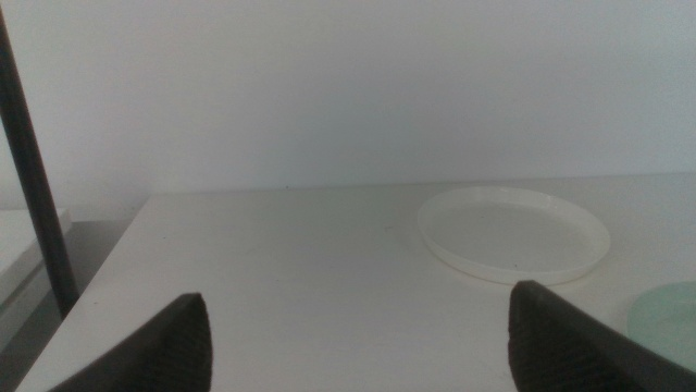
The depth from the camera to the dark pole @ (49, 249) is 42.7 cm.
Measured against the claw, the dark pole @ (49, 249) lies left.
